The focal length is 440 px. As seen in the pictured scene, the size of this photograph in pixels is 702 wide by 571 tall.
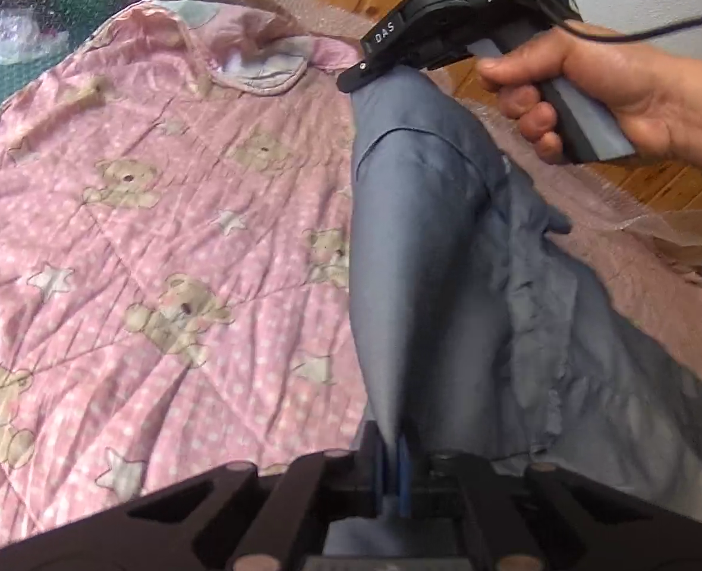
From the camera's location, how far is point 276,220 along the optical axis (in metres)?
0.315

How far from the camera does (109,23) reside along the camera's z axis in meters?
0.363

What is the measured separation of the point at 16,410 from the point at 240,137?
278 mm

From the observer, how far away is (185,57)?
1.295ft

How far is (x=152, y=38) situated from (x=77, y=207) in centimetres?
26.0

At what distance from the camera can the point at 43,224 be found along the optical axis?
8.98 inches

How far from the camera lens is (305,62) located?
0.493m

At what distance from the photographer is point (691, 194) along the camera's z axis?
65.1cm

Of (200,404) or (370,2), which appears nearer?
(200,404)

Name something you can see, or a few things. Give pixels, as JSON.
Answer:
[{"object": "grey garment", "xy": [434, 297]}]

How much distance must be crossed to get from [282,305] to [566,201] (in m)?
0.523

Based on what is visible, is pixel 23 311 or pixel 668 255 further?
pixel 668 255

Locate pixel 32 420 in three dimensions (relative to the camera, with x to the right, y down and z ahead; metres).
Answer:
(-0.155, 0.058, 0.164)

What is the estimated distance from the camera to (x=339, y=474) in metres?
0.100

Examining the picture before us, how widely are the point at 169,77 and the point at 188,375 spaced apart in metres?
0.312

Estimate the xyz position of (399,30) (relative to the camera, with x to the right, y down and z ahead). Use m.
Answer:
(0.024, -0.143, 0.215)

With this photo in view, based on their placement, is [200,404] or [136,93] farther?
[136,93]

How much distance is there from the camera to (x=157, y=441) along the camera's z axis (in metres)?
0.189
